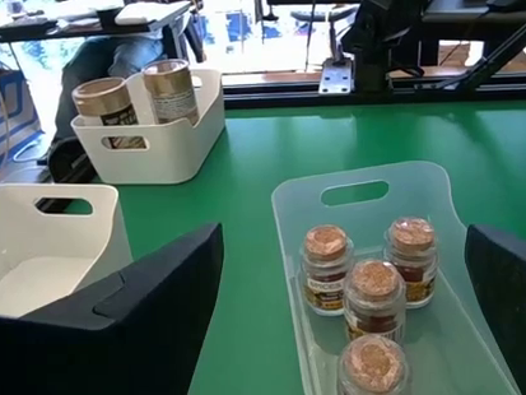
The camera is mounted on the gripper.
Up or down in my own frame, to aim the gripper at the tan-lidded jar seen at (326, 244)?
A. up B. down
B. down
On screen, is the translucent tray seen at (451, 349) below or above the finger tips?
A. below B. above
A. below
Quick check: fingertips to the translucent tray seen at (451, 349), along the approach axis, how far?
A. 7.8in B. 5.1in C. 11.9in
B. 5.1in
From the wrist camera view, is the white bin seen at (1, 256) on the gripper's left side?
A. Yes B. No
A. Yes
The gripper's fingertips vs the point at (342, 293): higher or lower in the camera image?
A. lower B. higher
B. higher
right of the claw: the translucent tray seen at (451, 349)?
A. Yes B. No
A. Yes
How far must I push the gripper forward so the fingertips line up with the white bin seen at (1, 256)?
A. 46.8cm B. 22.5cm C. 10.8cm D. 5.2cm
B. 22.5cm
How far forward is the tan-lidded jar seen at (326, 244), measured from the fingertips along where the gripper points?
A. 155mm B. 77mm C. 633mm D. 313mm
A. 155mm
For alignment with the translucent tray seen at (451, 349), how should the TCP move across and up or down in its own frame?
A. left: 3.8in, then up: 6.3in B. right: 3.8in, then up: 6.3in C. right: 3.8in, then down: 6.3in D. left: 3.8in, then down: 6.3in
C. right: 3.8in, then down: 6.3in
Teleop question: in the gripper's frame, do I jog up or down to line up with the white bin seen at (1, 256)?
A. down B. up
A. down
